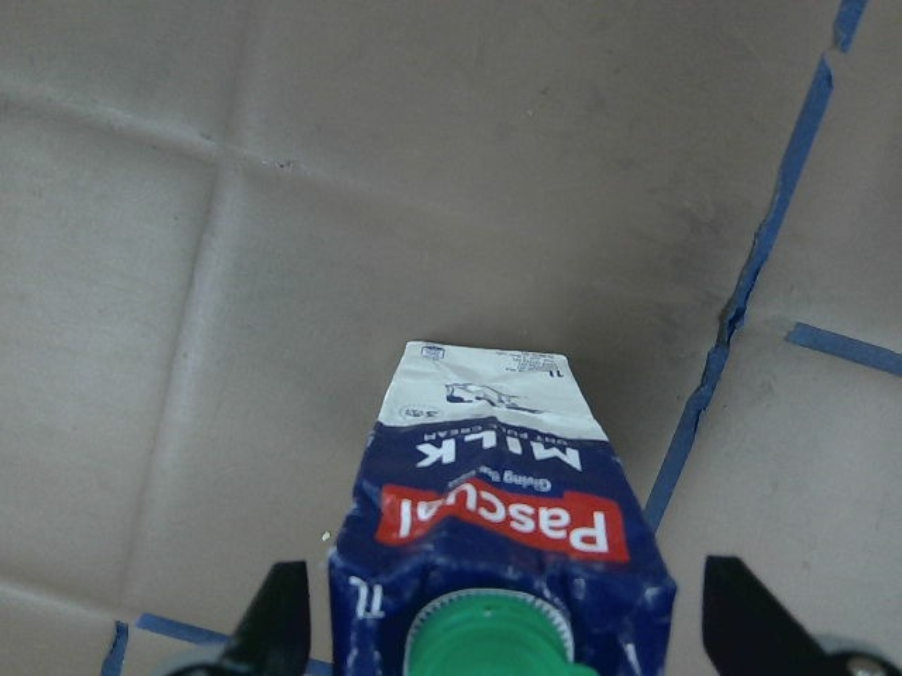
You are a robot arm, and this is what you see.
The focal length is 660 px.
[INFO] the green cap near (486, 634) distance from lens (cm): 11.9
[INFO] the green cap near (486, 634) sideways correction (cm; positive means right): -0.6
